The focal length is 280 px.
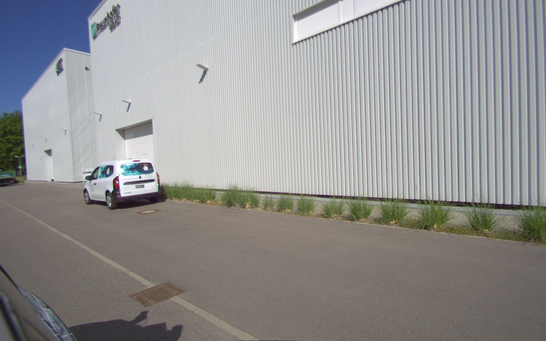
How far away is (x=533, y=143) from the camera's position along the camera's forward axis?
620 cm

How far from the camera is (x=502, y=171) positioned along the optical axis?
21.6ft

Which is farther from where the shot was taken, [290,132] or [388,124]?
[290,132]

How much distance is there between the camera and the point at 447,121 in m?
7.27

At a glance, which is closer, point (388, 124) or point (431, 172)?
point (431, 172)

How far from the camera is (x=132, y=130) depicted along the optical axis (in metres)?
21.7

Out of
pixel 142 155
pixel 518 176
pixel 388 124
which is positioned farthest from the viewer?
pixel 142 155

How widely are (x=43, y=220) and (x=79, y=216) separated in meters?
1.00

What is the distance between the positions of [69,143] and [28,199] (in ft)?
55.4

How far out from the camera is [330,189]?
31.6 ft

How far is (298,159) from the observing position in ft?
34.3

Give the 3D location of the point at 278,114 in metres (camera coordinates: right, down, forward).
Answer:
(0.39, -2.07, 11.00)

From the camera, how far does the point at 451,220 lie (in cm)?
527

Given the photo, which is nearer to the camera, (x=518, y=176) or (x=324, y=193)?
(x=518, y=176)

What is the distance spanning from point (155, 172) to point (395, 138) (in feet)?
28.6

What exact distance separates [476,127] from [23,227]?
12493mm

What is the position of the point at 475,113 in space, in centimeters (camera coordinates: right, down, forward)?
(501, -133, 687)

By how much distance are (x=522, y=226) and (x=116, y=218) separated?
10094 mm

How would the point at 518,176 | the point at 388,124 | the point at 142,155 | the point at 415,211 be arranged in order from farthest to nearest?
the point at 142,155
the point at 388,124
the point at 518,176
the point at 415,211

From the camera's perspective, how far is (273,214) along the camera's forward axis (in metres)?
7.98

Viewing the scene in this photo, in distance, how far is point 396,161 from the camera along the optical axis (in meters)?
8.13

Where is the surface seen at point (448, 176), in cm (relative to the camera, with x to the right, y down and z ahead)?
(464, 19, 733)

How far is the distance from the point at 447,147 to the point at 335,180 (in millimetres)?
3348
